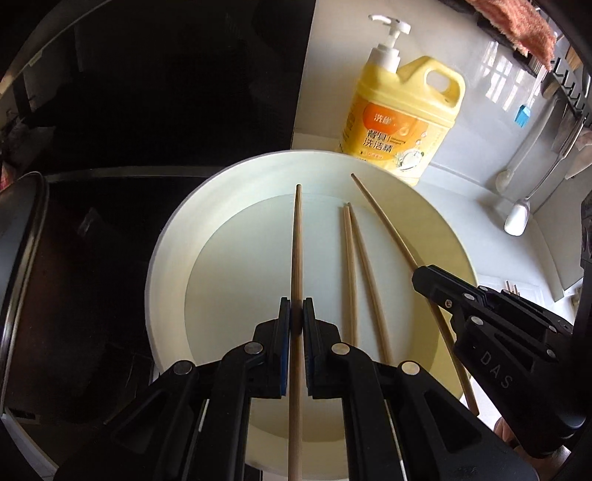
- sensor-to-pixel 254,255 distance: 21.6 cm
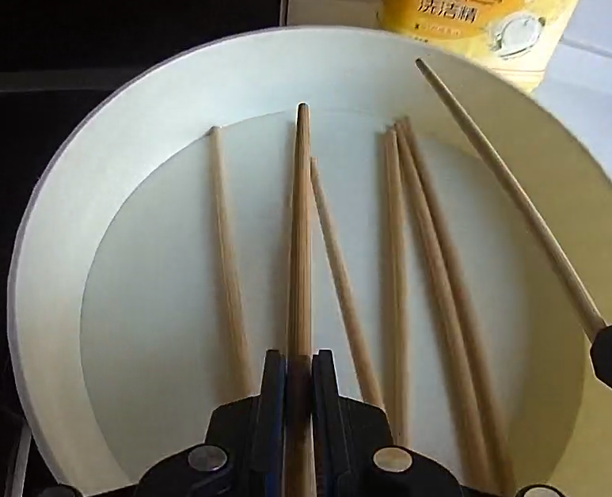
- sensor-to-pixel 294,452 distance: 11.6 cm
